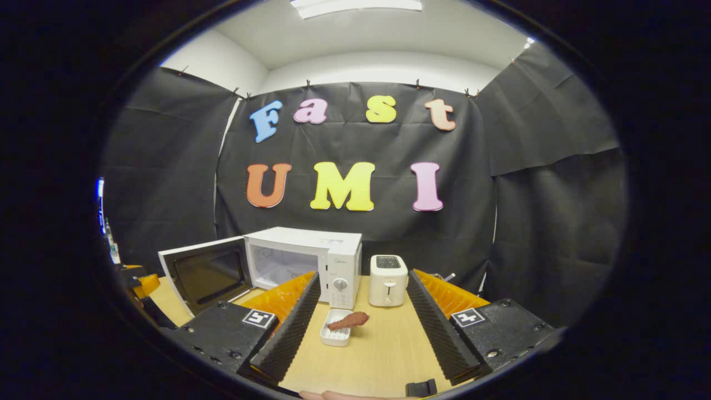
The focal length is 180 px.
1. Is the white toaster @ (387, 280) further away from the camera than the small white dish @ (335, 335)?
yes
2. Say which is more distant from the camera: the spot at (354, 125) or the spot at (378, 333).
the spot at (354, 125)
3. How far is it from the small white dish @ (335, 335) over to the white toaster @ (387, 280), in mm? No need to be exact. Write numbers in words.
two hundred sixty-two millimetres
